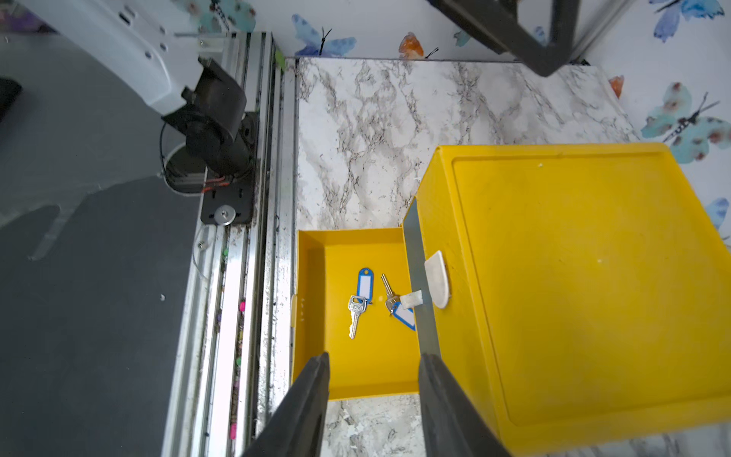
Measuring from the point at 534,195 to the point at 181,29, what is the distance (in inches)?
26.94

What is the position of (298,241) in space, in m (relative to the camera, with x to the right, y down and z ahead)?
(-0.087, 0.017, 0.324)

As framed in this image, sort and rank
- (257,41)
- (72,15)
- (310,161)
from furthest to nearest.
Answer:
(257,41), (310,161), (72,15)

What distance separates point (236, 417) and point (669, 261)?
44.0 cm

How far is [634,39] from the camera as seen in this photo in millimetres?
532

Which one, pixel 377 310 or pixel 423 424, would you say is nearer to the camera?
pixel 423 424

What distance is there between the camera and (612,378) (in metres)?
0.15

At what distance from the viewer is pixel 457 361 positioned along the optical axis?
0.604 ft

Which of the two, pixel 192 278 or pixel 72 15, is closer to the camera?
pixel 72 15

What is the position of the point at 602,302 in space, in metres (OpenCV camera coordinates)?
(0.154, 0.047, 0.168)

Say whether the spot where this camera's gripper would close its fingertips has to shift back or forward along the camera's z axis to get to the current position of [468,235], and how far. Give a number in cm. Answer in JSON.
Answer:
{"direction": "forward", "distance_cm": 8.2}

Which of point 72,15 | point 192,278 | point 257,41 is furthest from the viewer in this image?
point 257,41

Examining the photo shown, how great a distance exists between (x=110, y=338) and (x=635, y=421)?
51.0 cm

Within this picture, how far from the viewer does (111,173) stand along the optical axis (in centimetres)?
39.8

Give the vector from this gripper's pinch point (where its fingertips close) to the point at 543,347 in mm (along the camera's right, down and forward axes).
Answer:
(106, 18, 60)

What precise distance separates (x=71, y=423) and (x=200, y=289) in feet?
0.58

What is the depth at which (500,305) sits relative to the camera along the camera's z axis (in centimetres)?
16.2

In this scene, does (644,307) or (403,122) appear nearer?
(644,307)

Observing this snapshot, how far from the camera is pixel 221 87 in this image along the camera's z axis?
0.28m

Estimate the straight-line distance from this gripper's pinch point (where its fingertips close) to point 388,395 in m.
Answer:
0.26

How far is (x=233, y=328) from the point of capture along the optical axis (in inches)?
13.42

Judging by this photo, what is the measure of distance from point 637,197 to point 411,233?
0.19 metres

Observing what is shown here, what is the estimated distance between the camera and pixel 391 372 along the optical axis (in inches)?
13.31

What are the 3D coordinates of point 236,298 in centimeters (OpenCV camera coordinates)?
(-18.1, 9.3, 35.4)

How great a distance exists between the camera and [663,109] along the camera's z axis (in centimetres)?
49.9

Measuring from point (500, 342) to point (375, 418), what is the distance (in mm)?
239

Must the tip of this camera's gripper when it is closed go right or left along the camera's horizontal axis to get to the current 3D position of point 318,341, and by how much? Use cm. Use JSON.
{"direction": "left", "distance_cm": 6.6}
